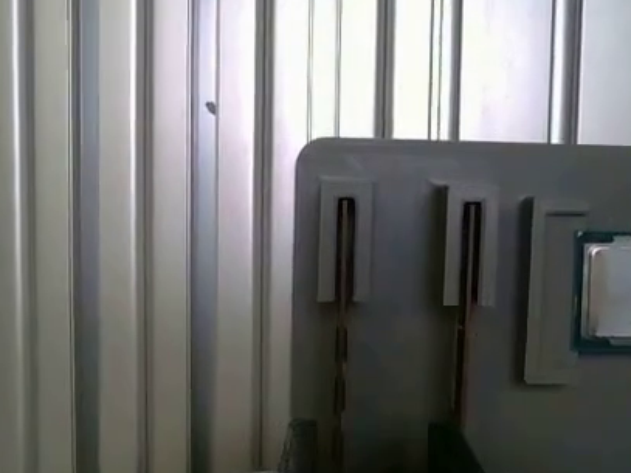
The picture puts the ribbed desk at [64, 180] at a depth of 21 centimeters.
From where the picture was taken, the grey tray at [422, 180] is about 19 centimeters away.
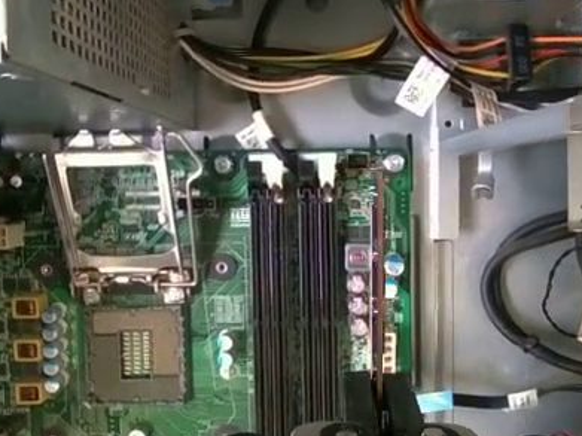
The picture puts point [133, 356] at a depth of 26 centimeters.
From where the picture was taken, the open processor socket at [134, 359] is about 26 centimeters away.
